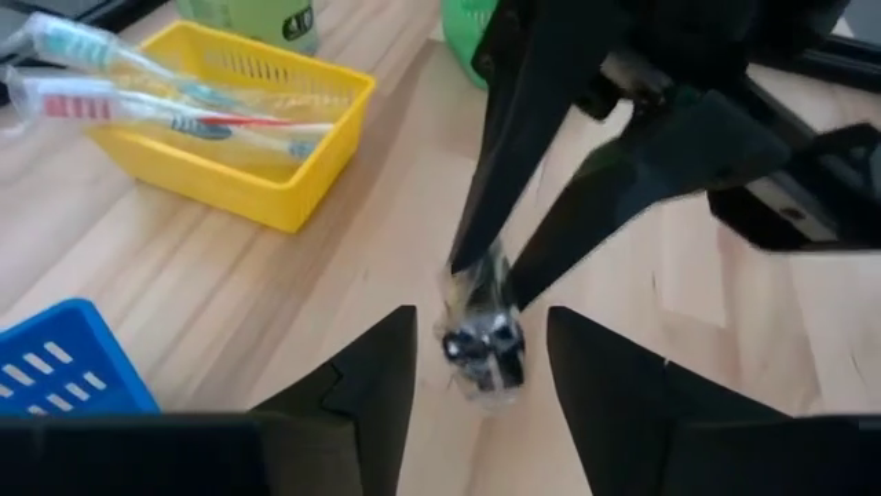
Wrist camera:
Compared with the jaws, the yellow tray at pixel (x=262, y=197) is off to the left.
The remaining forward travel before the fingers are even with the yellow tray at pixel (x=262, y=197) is 14.4 cm.
